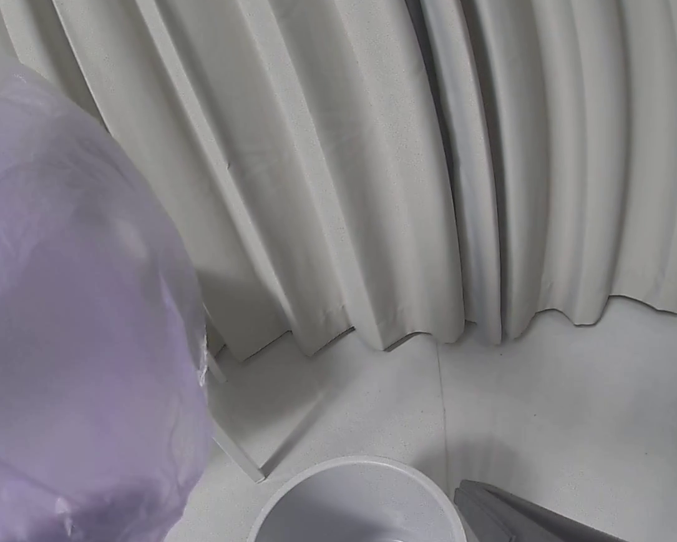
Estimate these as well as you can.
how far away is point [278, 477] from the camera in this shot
Point [278, 477] appears at a camera distance of 55.8cm.

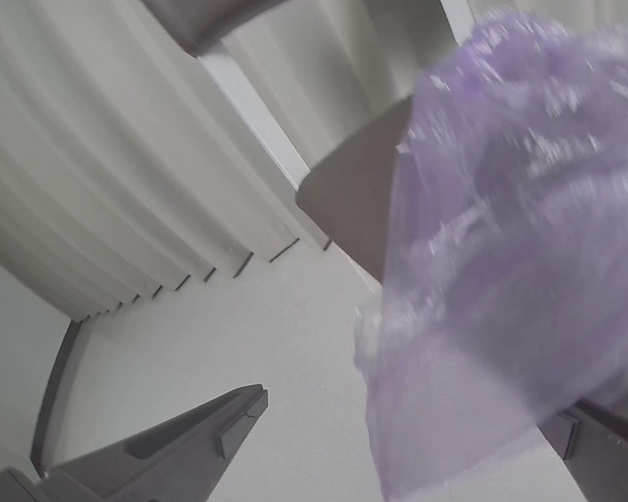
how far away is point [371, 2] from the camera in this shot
Point [371, 2] appears at a camera distance of 35.3cm.

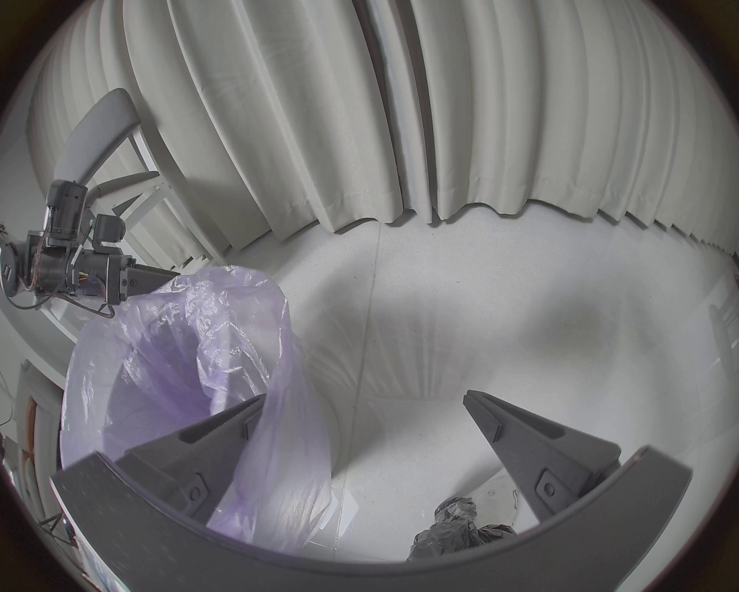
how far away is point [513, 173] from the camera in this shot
Point [513, 173] appears at a camera distance of 37.2cm.

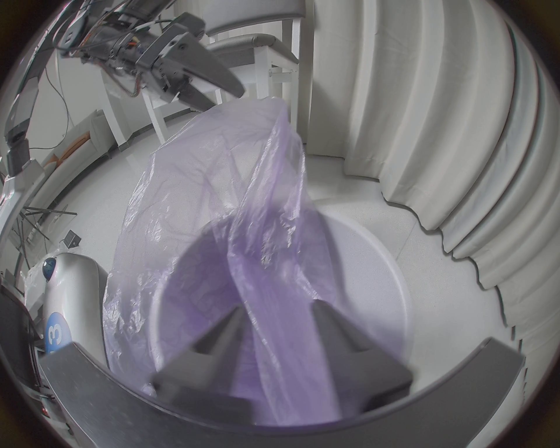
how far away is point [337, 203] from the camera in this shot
Point [337, 203] appears at a camera distance of 50.4cm.

